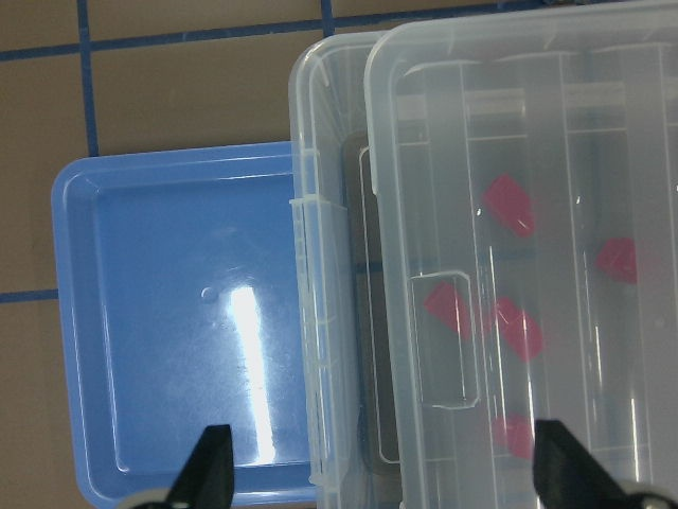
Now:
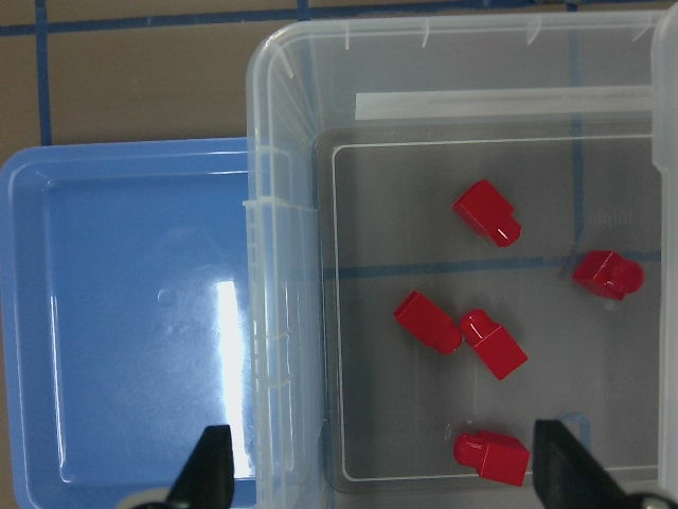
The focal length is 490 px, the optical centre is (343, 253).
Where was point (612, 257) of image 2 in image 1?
[628, 243]
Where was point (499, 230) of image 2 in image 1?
[520, 221]
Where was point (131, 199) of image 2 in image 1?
[174, 205]
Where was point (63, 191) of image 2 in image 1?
[110, 199]
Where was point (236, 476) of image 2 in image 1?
[280, 461]
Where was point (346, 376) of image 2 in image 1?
[380, 364]
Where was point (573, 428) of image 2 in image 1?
[598, 407]
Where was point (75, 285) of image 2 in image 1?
[125, 286]
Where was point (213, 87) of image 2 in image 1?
[246, 97]
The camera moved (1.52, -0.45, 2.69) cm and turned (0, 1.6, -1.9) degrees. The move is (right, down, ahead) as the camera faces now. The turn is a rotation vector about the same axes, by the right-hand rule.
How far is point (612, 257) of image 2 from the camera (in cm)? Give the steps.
In image 1: (628, 243)
Lens distortion: small
With the camera's turn undone = (628, 243) rotated by (0, -1.6, 1.9) degrees = (610, 252)
Parallax in y = 252 - 257 = -5 px, too small to triangulate
Depth by eye: about 36.8 cm
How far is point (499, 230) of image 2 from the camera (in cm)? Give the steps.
In image 1: (520, 221)
Lens distortion: small
With the camera's turn undone = (520, 221) rotated by (0, -1.6, 1.9) degrees = (506, 227)
Parallax in x = 506 - 499 = 7 px, too small to triangulate
Depth by eye: about 38.4 cm
